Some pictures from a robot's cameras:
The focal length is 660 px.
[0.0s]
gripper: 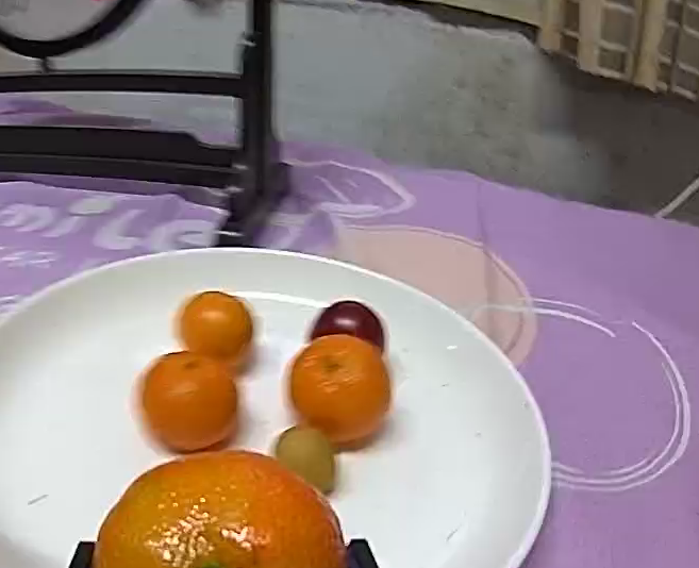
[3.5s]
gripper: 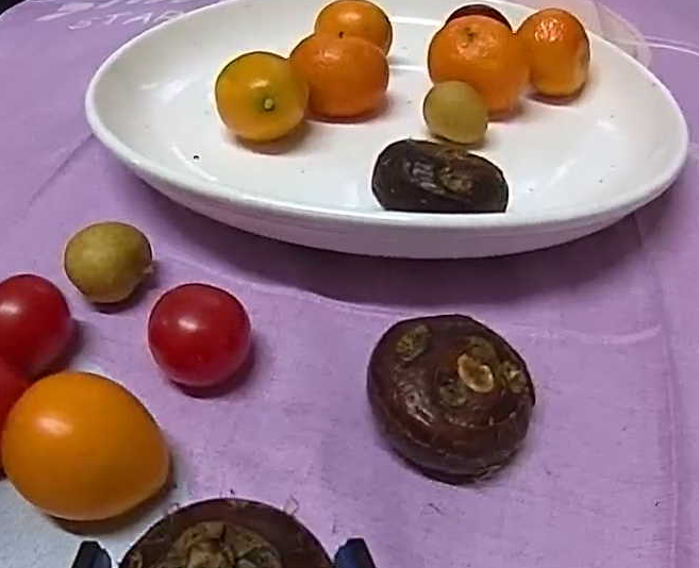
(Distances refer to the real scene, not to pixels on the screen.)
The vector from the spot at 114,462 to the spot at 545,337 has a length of 127 millimetres.
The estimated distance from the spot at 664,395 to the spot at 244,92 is 181 millimetres.
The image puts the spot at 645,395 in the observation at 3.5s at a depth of 172 millimetres.
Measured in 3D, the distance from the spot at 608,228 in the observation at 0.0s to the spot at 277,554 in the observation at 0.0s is 480 millimetres.
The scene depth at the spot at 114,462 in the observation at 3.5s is 132 millimetres.
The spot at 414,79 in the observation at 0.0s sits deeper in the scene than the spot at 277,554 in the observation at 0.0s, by 937 millimetres.
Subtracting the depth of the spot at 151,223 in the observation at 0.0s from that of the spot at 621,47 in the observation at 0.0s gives 307 millimetres.
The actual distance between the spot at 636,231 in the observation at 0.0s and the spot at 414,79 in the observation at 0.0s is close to 605 millimetres.
